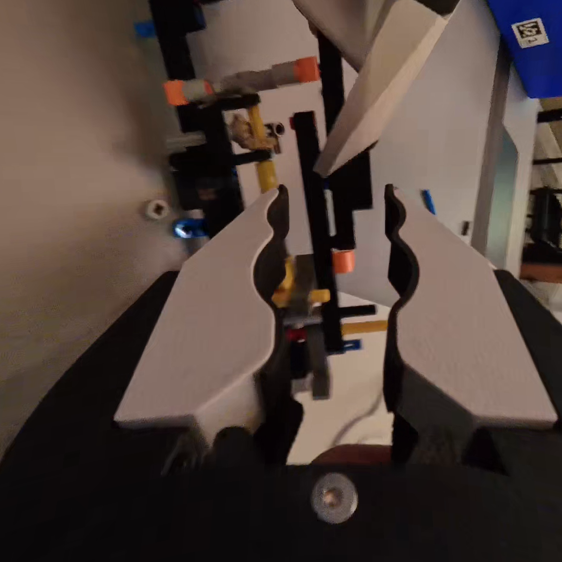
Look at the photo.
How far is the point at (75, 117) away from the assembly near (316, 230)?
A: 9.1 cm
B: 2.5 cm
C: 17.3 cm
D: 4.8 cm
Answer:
A
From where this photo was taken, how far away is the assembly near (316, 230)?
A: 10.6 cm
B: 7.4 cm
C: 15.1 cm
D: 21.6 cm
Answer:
C
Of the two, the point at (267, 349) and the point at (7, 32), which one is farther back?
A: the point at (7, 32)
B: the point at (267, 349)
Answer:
A
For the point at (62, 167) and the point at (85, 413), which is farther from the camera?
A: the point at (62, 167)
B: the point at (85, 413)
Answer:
A
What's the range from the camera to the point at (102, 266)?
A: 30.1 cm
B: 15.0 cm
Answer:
B
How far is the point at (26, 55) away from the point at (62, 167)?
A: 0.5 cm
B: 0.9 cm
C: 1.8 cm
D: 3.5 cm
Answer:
D
